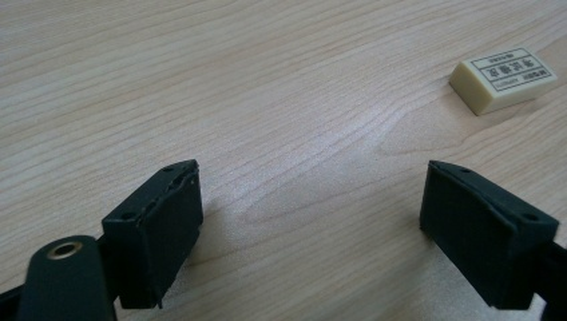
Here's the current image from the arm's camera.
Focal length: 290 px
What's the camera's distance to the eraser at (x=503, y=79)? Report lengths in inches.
About 4.6 inches
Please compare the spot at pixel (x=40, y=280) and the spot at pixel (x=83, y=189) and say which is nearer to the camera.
The spot at pixel (x=40, y=280)
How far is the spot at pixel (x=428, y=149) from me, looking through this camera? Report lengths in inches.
About 4.6 inches
